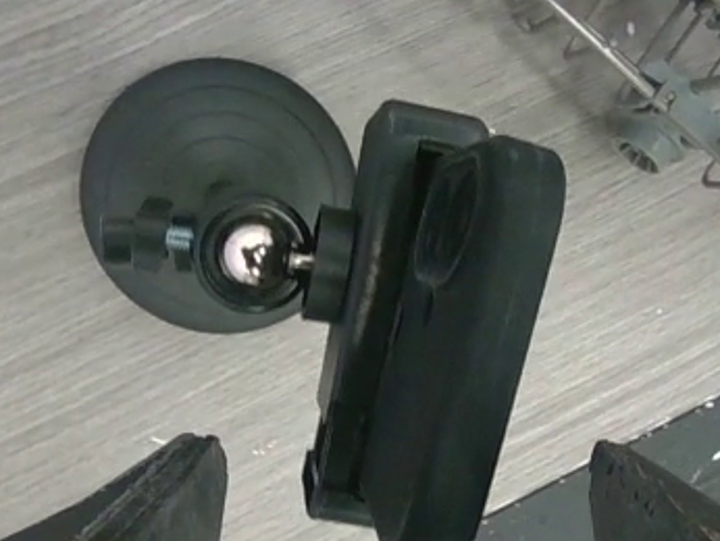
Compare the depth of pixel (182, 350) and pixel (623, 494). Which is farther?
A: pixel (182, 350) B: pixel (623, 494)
A: pixel (182, 350)
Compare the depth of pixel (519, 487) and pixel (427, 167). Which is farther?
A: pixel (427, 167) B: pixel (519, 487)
B: pixel (519, 487)
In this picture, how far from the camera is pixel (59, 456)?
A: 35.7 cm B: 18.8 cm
A: 35.7 cm
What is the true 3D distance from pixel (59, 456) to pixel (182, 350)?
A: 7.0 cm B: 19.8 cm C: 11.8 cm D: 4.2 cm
A: 7.0 cm
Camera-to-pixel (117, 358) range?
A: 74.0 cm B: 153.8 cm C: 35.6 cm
C: 35.6 cm
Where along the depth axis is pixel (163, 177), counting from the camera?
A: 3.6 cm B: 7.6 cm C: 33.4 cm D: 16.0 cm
C: 33.4 cm
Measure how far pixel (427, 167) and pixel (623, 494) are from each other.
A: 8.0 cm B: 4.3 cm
A: 8.0 cm
